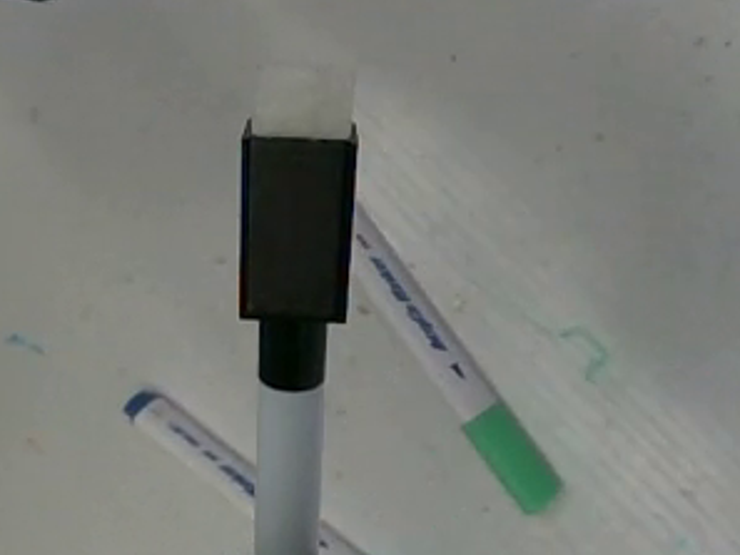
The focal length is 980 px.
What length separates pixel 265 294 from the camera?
0.385 feet

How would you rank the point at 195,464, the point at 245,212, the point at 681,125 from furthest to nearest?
1. the point at 195,464
2. the point at 681,125
3. the point at 245,212

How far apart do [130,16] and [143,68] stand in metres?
0.017

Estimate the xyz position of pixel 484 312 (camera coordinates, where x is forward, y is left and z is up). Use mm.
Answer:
(274, -31, -10)

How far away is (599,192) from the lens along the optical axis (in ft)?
0.850

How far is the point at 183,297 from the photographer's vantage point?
31.4cm

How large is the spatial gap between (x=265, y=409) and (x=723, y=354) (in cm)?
16.3

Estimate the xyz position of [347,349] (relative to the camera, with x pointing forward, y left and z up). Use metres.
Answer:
(0.292, 0.007, -0.022)

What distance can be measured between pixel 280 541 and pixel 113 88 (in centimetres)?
22.2

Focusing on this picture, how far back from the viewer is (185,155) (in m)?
0.308

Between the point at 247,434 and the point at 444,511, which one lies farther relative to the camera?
the point at 247,434

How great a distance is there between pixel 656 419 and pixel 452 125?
9.5 cm

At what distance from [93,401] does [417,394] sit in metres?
0.120

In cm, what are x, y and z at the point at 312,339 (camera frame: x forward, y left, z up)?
(12.1, 0.7, -0.8)

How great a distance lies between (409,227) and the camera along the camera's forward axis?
0.281 meters

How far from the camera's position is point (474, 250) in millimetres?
274

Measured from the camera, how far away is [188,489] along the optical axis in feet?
1.054

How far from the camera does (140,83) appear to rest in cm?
31.2

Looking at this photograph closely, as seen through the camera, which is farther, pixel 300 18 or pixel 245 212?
pixel 300 18

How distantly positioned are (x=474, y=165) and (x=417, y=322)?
1.77 inches

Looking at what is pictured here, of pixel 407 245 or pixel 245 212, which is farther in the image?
pixel 407 245

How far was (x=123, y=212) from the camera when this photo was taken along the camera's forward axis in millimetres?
320

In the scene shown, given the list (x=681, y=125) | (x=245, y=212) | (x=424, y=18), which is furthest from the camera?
(x=424, y=18)
